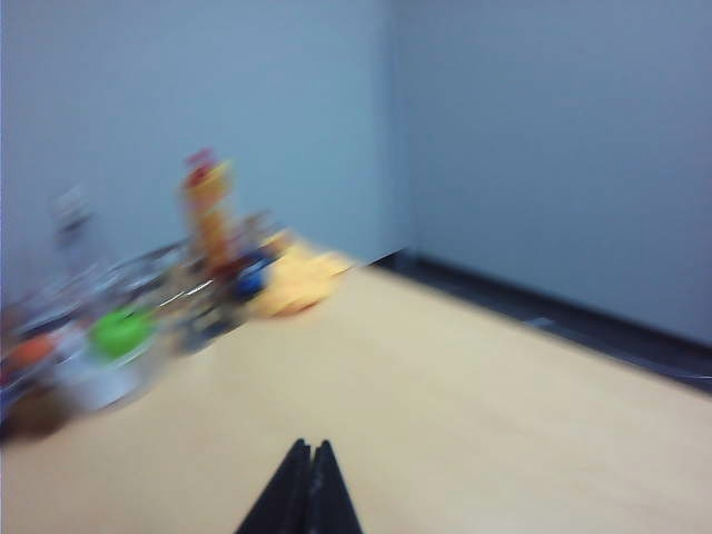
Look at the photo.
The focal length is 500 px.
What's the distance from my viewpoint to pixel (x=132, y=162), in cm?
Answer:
About 138.5 centimetres.
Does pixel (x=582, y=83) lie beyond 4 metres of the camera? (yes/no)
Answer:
No.
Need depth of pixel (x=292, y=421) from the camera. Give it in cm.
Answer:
About 66.5 centimetres.
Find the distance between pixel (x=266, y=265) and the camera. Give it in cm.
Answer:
About 95.4 centimetres.
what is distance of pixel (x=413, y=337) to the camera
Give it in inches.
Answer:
About 31.4 inches.
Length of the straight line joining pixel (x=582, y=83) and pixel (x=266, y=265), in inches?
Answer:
About 52.9 inches.
